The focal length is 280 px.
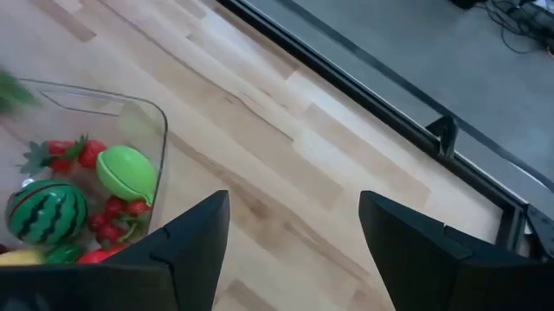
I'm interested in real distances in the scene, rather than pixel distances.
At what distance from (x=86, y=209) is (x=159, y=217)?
0.242 feet

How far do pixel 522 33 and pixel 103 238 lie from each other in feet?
10.222

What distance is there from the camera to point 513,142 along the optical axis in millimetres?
1742

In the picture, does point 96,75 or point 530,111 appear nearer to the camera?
point 96,75

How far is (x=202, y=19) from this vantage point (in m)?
0.455

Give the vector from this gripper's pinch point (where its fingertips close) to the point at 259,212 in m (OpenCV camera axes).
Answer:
(-0.032, 0.056, 0.243)

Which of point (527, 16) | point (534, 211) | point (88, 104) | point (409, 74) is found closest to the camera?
point (88, 104)

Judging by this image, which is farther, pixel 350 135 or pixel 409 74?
pixel 409 74

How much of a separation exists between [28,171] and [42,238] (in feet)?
0.309

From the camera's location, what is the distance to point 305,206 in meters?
0.368

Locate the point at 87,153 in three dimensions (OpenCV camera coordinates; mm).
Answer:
(-206, 0, 306)

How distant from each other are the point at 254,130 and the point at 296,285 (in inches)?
8.14

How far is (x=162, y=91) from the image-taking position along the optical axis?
0.390 meters

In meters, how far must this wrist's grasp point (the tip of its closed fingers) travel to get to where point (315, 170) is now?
0.286

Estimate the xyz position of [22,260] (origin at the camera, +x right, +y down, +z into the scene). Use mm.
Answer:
(-226, 96, 250)

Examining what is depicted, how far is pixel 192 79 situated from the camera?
40.8 cm

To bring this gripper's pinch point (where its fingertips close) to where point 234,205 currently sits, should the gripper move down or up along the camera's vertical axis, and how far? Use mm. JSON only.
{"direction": "down", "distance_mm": 45}

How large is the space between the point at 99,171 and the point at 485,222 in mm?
521

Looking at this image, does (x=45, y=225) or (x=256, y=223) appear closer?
(x=45, y=225)

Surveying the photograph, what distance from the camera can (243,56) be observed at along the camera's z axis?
1.453 feet

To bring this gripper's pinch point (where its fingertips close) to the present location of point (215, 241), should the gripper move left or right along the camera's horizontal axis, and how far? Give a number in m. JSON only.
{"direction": "left", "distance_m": 0.029}

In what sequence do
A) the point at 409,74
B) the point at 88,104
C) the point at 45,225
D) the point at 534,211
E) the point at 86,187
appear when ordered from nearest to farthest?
1. the point at 45,225
2. the point at 86,187
3. the point at 88,104
4. the point at 534,211
5. the point at 409,74

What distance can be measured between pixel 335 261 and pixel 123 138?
1.002 ft

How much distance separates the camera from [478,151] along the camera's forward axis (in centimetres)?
164.0

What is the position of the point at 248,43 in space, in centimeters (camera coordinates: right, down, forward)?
(-4.5, -17.8, 45.5)

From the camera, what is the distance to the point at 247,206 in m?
0.352

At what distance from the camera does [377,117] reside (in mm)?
452
